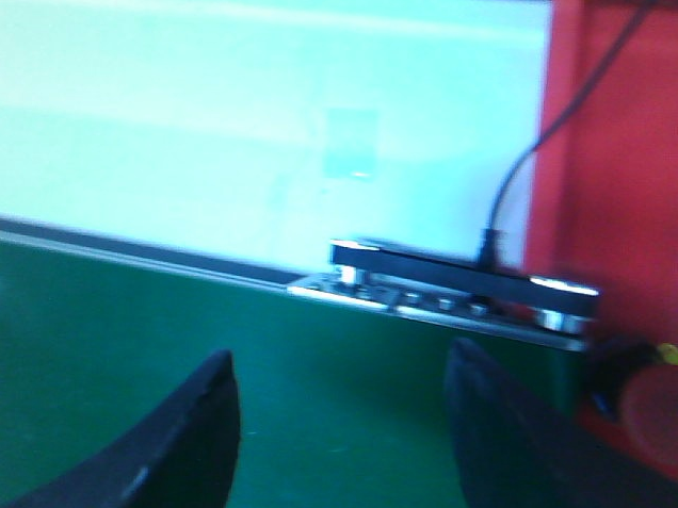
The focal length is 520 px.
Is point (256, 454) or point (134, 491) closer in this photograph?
point (134, 491)

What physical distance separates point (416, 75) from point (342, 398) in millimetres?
177

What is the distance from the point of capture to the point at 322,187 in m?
0.30

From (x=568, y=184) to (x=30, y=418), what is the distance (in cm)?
29.2

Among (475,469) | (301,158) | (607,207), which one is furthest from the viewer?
(301,158)

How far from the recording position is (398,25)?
0.949 feet

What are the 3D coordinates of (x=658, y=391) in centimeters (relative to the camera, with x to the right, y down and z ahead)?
(12.1, 5.2, 20.4)

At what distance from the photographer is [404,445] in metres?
0.23

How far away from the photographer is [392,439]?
0.23m

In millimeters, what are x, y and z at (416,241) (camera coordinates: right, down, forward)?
(43, -7, 292)

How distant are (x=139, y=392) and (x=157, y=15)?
21.8cm

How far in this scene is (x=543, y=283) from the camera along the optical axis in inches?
8.60

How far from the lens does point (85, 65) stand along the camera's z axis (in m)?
0.32

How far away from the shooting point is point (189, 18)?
0.31m

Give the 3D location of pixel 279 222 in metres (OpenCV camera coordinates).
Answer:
(-0.035, -0.019, 0.305)

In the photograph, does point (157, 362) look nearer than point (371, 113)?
Yes

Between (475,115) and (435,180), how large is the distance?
0.133 ft

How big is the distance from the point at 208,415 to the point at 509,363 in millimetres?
158

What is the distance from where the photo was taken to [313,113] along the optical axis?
29.9cm

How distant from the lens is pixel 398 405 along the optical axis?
0.741ft

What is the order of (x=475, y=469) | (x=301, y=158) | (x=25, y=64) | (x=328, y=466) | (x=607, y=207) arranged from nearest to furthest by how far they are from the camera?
(x=475, y=469)
(x=328, y=466)
(x=607, y=207)
(x=301, y=158)
(x=25, y=64)

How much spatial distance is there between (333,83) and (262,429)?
0.19 metres
